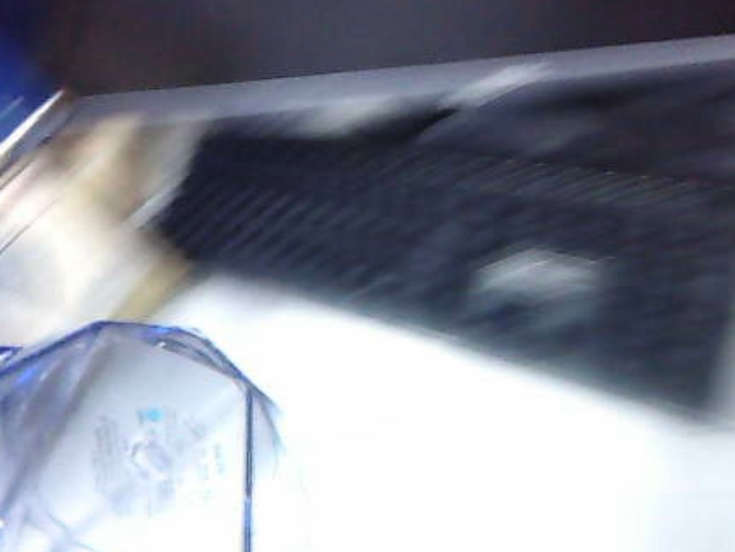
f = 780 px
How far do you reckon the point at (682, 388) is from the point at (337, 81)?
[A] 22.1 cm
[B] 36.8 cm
A
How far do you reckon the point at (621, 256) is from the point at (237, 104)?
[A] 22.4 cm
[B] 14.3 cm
A
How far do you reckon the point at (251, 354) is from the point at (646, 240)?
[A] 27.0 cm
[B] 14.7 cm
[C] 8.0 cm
A
